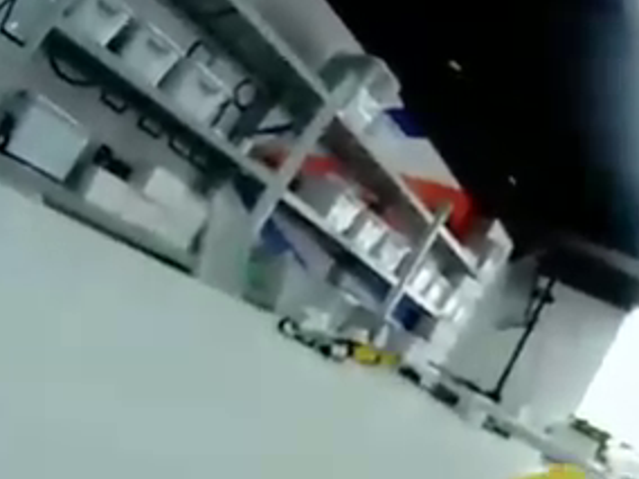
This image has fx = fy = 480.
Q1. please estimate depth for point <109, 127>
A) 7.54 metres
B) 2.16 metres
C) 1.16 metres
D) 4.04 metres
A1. B

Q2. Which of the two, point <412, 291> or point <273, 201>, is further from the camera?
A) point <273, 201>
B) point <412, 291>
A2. B

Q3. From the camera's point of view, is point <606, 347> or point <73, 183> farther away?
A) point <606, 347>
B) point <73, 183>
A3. A

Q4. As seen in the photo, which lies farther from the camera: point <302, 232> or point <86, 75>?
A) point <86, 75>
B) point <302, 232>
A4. B

